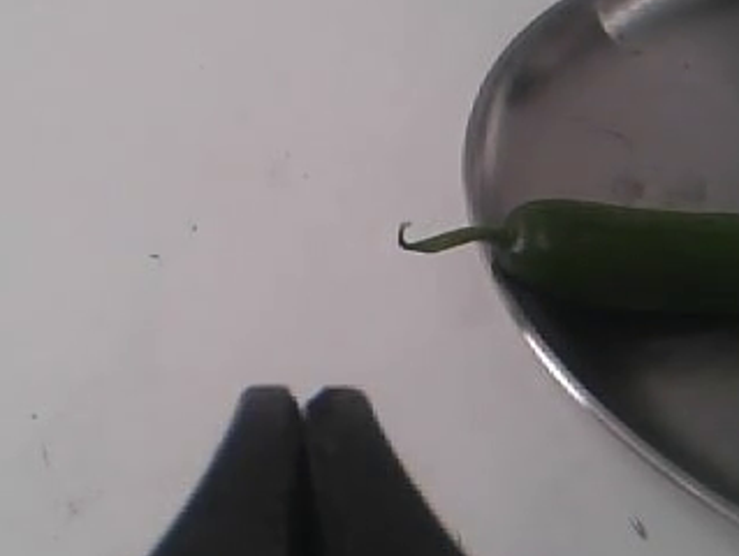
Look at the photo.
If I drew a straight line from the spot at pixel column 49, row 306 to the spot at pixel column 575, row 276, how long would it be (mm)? roughly 135 millimetres
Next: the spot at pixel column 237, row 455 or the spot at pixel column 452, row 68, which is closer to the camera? the spot at pixel column 237, row 455
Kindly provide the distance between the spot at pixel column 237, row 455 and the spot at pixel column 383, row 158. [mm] roughly 250 millimetres
